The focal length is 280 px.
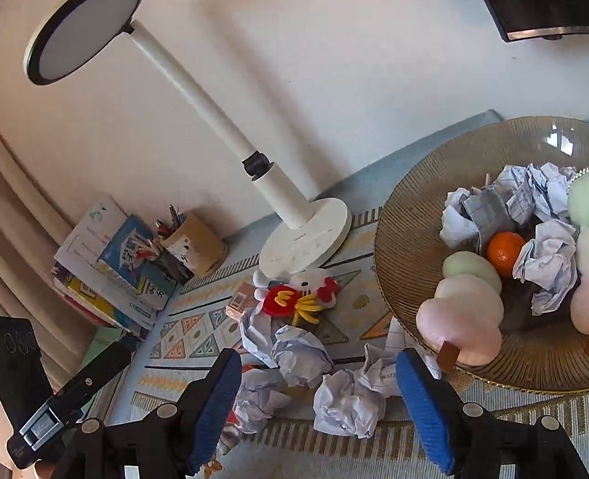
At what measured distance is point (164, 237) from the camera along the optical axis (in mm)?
556

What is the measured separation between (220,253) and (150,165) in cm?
24.4

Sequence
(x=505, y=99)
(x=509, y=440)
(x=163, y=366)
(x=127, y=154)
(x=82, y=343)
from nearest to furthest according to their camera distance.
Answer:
(x=509, y=440) → (x=505, y=99) → (x=163, y=366) → (x=127, y=154) → (x=82, y=343)

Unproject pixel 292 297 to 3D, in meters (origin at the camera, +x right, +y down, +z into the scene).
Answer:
(-0.002, 0.057, 0.276)

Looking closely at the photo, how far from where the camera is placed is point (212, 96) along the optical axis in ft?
1.32

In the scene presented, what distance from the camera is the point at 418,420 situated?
7.6cm

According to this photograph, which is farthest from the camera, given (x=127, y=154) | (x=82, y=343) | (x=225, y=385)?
(x=82, y=343)

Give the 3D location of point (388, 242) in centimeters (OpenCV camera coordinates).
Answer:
(7.5, 0.1, 22.2)

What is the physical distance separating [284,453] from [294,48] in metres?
0.47

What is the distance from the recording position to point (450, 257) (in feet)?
0.64

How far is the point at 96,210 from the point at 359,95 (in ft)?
2.06

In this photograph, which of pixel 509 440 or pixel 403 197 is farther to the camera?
pixel 403 197

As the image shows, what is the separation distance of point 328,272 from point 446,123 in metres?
0.28

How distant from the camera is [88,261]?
0.53m

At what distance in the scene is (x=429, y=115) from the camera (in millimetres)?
344

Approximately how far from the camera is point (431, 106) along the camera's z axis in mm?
334

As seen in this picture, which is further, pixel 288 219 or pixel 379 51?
pixel 288 219

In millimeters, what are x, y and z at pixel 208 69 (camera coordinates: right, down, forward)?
(-135, -267, 371)

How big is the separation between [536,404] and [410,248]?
6.37 inches

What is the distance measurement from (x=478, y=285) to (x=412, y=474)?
0.14 metres

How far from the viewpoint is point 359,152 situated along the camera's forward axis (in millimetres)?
418

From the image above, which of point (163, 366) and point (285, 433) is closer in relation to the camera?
point (285, 433)

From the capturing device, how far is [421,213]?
249 mm
